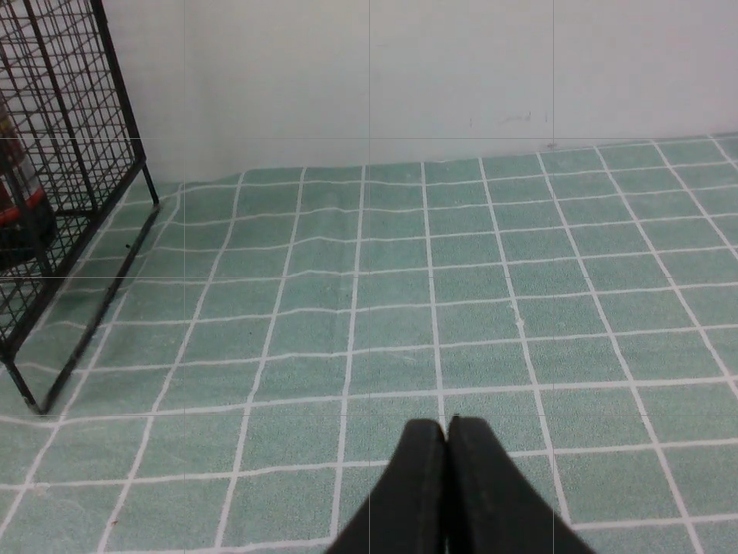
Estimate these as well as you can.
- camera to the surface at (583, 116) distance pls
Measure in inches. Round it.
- around 22 inches
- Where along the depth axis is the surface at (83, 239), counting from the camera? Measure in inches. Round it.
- around 16 inches
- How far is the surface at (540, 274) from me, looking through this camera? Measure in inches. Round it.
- around 17 inches
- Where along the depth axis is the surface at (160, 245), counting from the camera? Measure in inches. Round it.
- around 19 inches
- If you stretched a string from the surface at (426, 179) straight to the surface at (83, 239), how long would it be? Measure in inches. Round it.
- around 10 inches
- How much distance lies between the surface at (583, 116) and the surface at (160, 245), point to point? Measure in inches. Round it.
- around 13 inches
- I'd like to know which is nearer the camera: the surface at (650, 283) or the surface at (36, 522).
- the surface at (36, 522)
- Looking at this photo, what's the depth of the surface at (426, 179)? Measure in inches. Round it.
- around 21 inches
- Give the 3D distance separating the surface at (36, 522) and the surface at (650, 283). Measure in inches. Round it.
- around 13 inches
